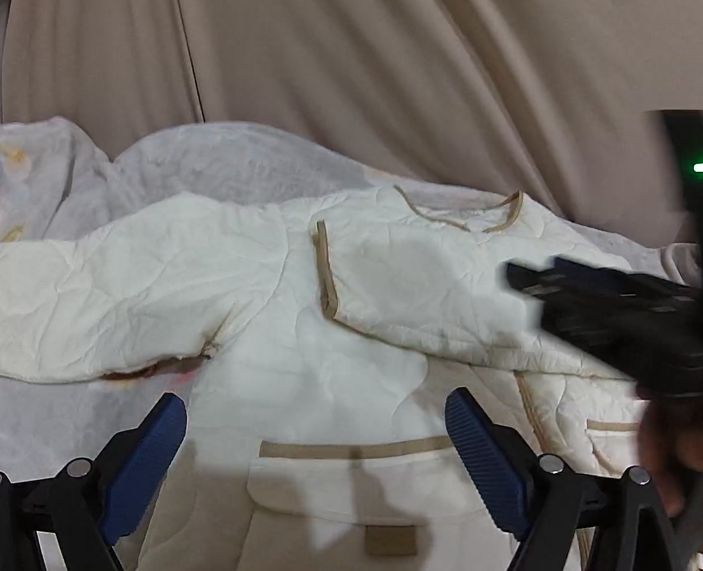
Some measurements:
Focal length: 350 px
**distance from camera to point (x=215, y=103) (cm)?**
45.2 centimeters

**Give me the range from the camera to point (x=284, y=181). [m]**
0.434 meters

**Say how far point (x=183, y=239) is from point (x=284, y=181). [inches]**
7.3 inches

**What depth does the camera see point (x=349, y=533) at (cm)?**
14.5 centimeters

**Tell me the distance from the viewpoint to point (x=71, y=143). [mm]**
386 millimeters

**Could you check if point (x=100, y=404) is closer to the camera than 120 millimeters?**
no

